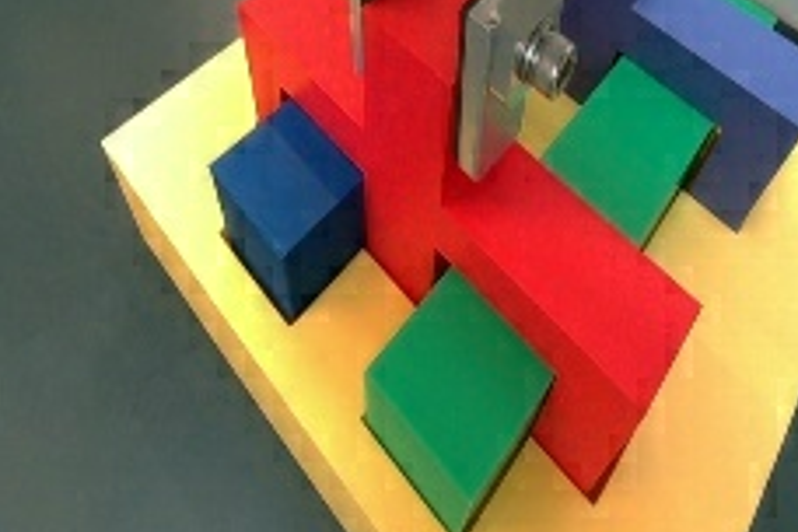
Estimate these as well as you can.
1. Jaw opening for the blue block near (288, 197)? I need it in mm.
Approximately 44 mm.
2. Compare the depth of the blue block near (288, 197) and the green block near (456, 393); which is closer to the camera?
The green block.
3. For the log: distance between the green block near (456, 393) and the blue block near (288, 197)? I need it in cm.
Around 6.7 cm.
